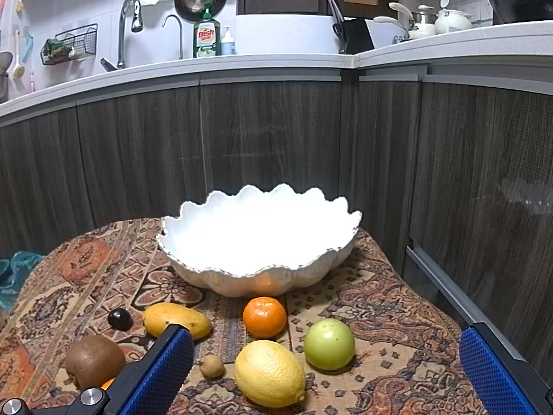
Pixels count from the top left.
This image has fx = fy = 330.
**Question:** Pushing it away from the image centre, which direction does the small brown fruit at pixel (94, 360) go: left or right?
**Answer:** left

**Question:** After trading the spots of the small brown fruit at pixel (94, 360) and the lemon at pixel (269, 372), which way would the lemon have moved in the picture, left or right?
**Answer:** left

